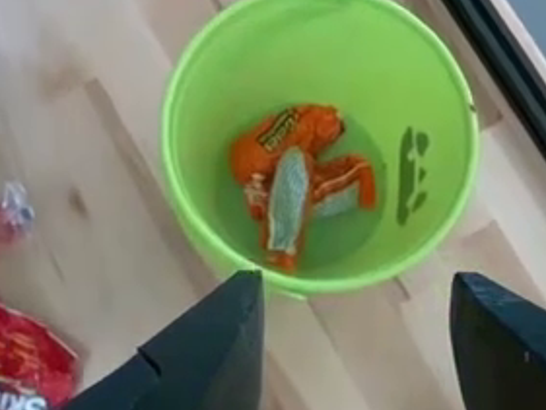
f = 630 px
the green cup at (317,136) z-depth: 38.8 centimetres.
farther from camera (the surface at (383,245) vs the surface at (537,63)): The surface at (537,63).
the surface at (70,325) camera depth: 37.9 centimetres.
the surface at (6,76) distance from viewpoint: 40.9 centimetres.
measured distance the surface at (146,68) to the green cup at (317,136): 12.1 centimetres.
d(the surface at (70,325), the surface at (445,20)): 31.3 centimetres.
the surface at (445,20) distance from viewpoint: 42.8 centimetres.
